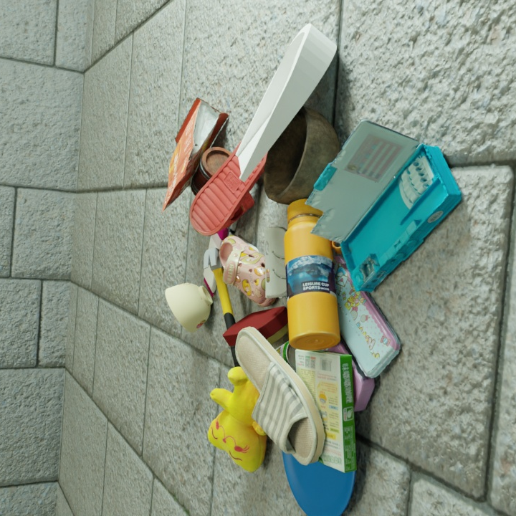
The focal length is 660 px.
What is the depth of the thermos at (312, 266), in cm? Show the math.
Edge pixels: (304, 199), (315, 351)
Actual span parallel to the image plane ≈ 23.6 cm
Apparent span = sqrt((315 - 304)^2 + (351 - 199)^2) = 152 px
Depth = focal length * actual span / apparent span = 660 * 23.6 / 152 = 102.5 cm
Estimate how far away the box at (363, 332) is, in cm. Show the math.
Edge pixels: (337, 252), (365, 408)
Actual span parallel to the image plane ≈ 24.2 cm
Apparent span = sqrt((365 - 337)^2 + (408 - 252)^2) = 158 px
Depth = focal length * actual span / apparent span = 660 * 24.2 / 158 = 101.1 cm
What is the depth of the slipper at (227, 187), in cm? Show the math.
Edge pixels: (266, 154), (199, 233)
Actual span parallel to the image plane ≈ 21.1 cm
Apparent span = sqrt((266 - 199)^2 + (233 - 154)^2) = 104 px
Depth = focal length * actual span / apparent span = 660 * 21.1 / 104 = 133.9 cm
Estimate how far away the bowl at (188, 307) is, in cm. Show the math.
Edge pixels: (189, 283), (189, 331)
Actual span parallel to the image plane ≈ 11.1 cm
Apparent span = 331 - 283 = 48 px
Depth = focal length * actual span / apparent span = 660 * 11.1 / 48 = 152.6 cm
